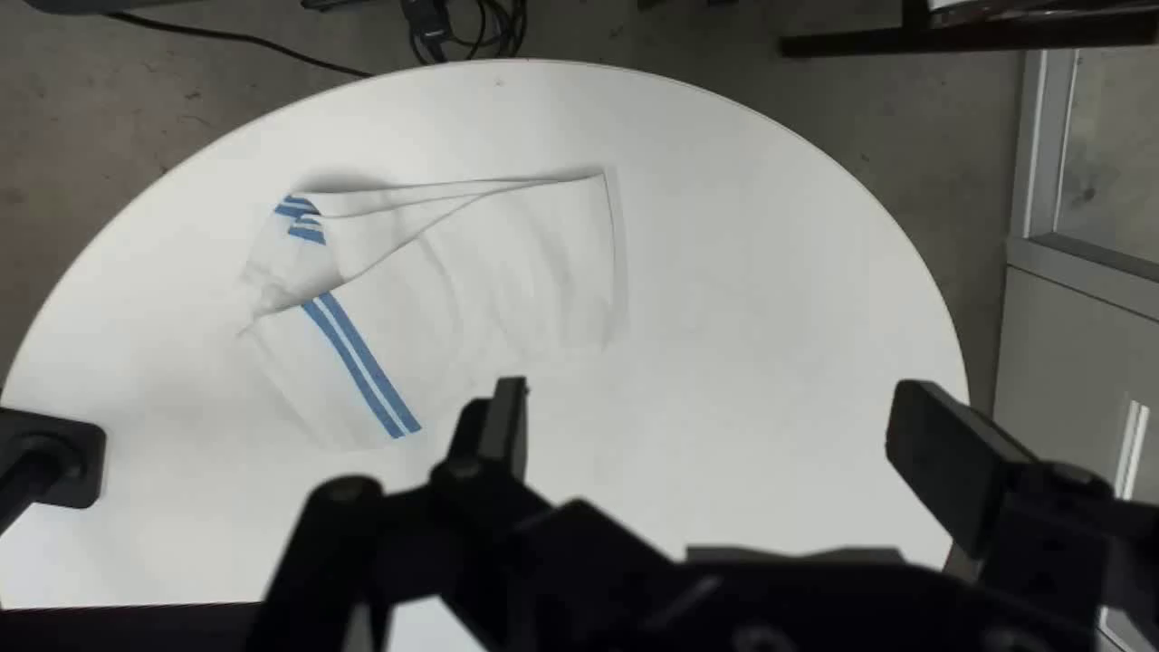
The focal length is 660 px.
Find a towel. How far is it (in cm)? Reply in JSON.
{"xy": [428, 286], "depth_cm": 50.5}
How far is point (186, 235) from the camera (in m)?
0.492
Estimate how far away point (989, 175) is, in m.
1.431
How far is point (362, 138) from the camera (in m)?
0.482
